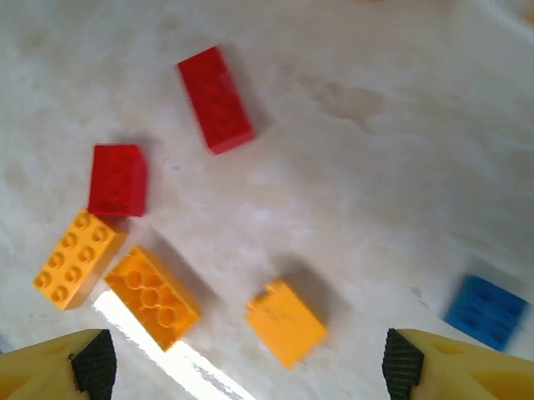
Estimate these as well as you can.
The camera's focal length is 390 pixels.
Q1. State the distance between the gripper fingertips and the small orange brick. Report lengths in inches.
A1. 5.1 inches

